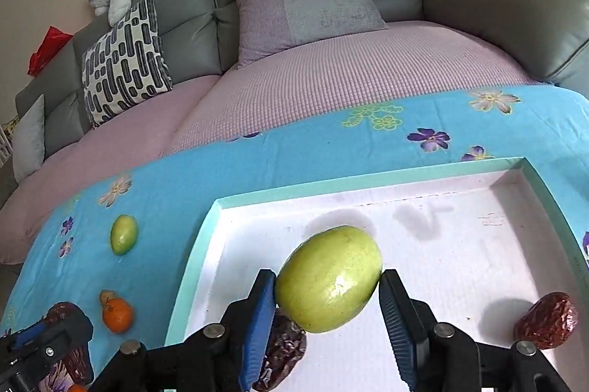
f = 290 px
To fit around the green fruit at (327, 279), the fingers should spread 4.5 cm.
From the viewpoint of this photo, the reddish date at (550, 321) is 11.3 cm away.
